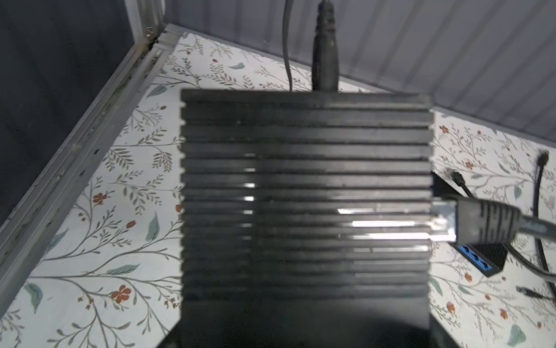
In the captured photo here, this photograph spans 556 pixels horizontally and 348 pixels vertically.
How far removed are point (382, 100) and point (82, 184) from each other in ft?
1.282

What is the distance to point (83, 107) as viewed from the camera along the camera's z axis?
46.4 cm

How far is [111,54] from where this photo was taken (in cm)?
49.4

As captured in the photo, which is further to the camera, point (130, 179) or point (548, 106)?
point (548, 106)

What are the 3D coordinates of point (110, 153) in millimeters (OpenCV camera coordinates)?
(-207, -26, 393)

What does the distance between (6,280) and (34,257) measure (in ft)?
0.090

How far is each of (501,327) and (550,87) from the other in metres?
0.426

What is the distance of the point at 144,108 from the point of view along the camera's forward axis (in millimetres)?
433

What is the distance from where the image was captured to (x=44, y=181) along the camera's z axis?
0.407 meters

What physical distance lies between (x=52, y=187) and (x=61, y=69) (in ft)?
0.455

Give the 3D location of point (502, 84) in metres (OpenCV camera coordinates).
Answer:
(0.429, -0.159, 0.520)

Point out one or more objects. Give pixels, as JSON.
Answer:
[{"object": "barrel connector", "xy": [326, 45]}, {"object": "silver-tipped connector", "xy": [471, 222]}]

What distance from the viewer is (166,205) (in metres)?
0.372

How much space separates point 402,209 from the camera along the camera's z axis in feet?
0.253

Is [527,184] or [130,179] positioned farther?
[527,184]

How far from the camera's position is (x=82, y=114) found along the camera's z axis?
1.525 ft

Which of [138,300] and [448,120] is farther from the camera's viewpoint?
[448,120]

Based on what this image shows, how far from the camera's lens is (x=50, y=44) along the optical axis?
0.370m
